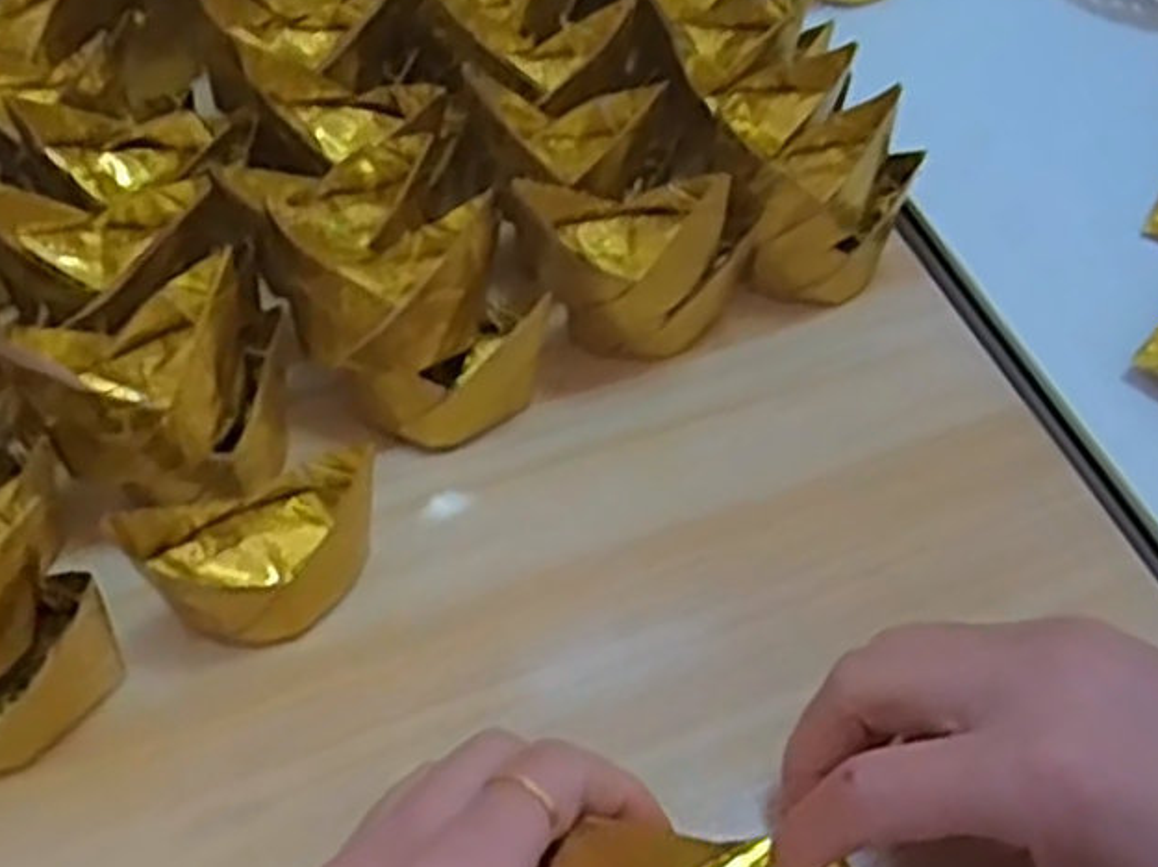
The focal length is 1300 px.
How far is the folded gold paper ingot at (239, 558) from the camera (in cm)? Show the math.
Endpoints: (110, 531), (372, 454)
Actual size ≈ 6.8 cm
Apparent size = √((372 - 110)² + (531 - 454)²) = 273 px
Depth = focal length · actual size / apparent size = 1300 · 6.8 / 273 = 32.4 cm
